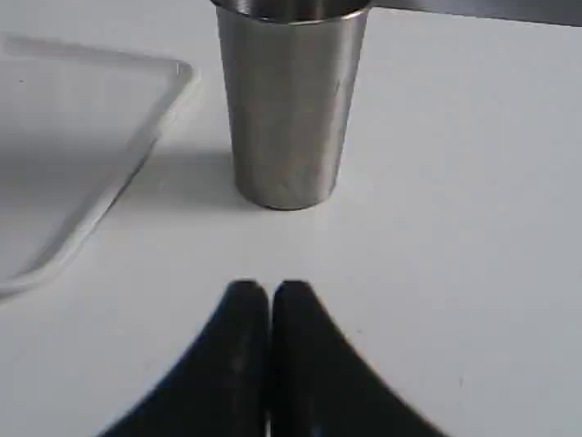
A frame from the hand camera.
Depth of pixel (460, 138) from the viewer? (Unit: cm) 50.0cm
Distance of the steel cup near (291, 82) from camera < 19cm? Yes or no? no
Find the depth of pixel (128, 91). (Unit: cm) 52.9cm
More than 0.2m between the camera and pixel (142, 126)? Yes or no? yes
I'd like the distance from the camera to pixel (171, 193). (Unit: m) 0.433m
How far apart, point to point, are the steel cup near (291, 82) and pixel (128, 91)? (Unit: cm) 20.3cm
